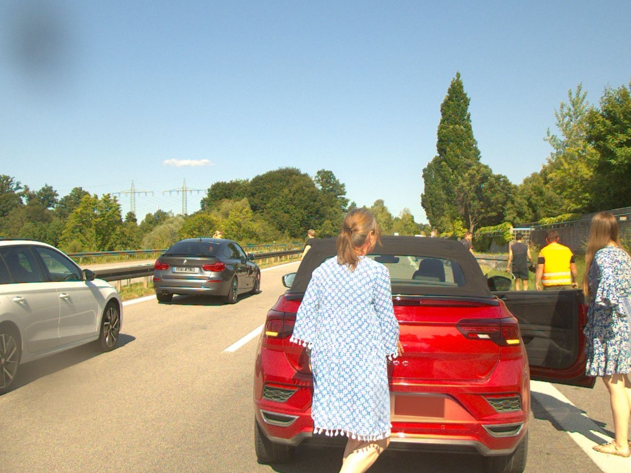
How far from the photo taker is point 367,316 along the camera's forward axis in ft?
11.8

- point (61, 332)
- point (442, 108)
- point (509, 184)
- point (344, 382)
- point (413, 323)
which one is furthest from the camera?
point (442, 108)

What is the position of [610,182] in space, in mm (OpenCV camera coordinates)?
(11596, -2032, 27861)

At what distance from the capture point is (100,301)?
29.0 feet

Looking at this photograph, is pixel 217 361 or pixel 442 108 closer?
pixel 217 361

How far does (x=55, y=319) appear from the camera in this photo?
7631 millimetres

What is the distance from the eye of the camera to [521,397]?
13.2 feet

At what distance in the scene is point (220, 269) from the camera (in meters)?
15.5

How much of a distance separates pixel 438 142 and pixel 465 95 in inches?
182

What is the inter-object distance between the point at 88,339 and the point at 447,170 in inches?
2130

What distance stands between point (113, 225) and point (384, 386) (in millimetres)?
73213

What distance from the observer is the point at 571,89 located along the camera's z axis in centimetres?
3958

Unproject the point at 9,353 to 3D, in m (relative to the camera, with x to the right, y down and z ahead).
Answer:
(-2.97, 1.08, 6.67)

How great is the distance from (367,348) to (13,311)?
4.56m

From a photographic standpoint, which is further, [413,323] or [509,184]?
[509,184]

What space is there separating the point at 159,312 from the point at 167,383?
6.91m

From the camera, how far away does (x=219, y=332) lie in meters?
11.2

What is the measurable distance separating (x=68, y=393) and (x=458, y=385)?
4.30 m

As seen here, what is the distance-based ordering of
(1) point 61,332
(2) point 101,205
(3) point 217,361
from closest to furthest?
1. (1) point 61,332
2. (3) point 217,361
3. (2) point 101,205

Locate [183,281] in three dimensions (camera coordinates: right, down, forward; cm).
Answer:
(-291, 95, 1528)

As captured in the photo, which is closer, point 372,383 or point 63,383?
point 372,383

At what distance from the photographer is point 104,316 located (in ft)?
29.2

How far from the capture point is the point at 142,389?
278 inches
